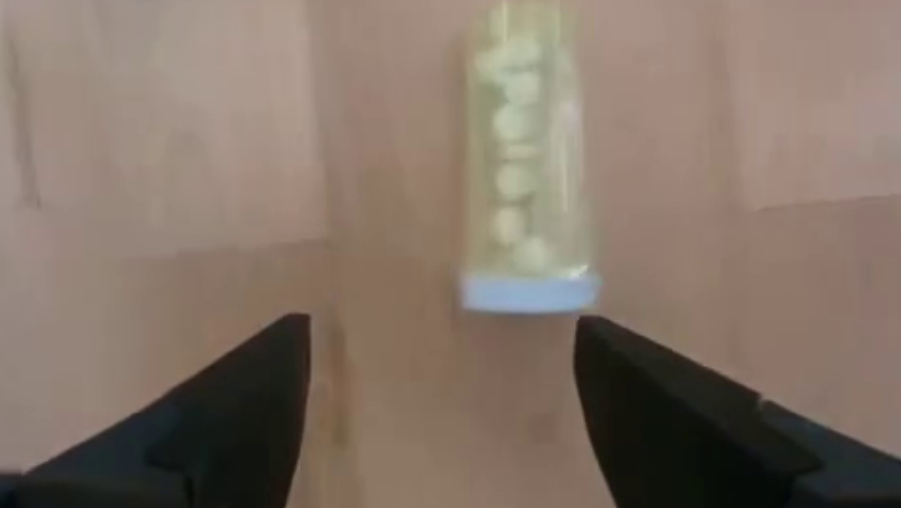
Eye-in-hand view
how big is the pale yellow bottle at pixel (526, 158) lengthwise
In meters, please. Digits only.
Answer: 0.071
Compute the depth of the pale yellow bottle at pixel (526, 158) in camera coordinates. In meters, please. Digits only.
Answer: 0.143
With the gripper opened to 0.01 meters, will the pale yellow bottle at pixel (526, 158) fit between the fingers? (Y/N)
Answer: N
